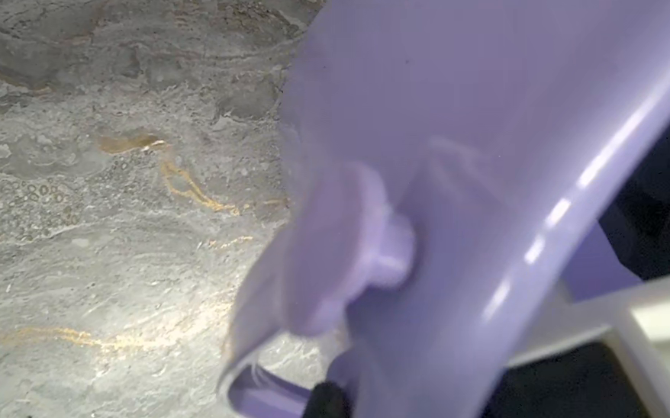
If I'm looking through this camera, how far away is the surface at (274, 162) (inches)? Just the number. 10.1
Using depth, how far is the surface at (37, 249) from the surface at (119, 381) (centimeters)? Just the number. 6.8
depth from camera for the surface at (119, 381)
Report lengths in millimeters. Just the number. 260
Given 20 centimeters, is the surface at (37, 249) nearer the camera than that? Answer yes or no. No.
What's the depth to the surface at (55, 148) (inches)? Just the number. 9.2
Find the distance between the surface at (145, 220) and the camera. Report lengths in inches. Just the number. 9.8
